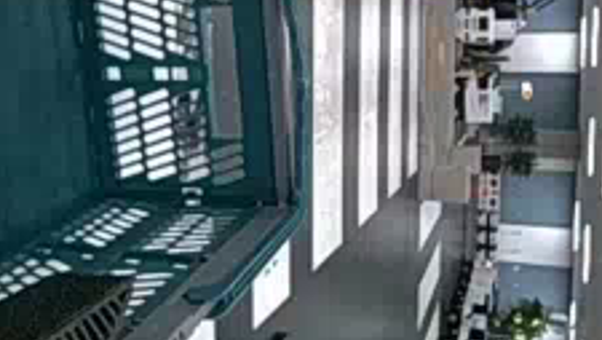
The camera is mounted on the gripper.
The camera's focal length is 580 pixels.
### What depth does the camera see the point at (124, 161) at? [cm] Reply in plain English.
I'd say 42.3 cm.

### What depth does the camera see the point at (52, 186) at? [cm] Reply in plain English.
I'd say 39.4 cm.

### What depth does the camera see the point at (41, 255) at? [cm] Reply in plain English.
I'd say 36.1 cm.

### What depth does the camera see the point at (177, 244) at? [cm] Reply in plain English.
I'd say 36.0 cm.

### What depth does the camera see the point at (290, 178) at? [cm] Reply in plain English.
I'd say 38.8 cm.

